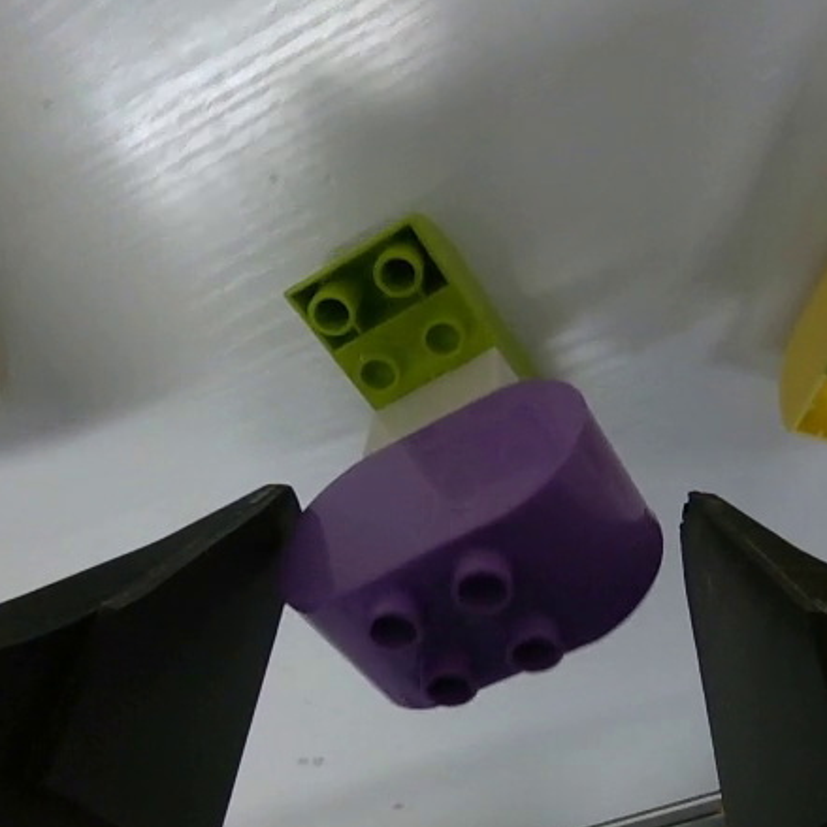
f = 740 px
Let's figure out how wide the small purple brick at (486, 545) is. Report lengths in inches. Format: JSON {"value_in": 2.2}
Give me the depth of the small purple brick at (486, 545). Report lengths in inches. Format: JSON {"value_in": 4.3}
